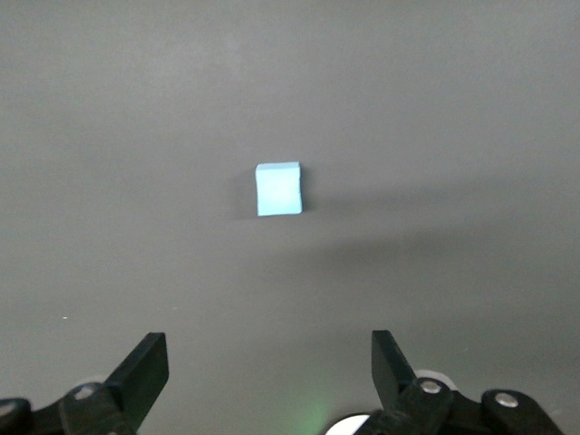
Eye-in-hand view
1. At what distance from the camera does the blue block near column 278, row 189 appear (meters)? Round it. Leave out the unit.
0.46
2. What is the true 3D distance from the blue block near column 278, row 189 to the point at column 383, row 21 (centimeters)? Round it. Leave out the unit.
27
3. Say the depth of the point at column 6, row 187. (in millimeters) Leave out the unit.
525
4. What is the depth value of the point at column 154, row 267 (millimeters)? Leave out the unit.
564
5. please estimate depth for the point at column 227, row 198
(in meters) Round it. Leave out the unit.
0.53
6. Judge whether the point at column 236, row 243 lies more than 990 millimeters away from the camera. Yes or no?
No.
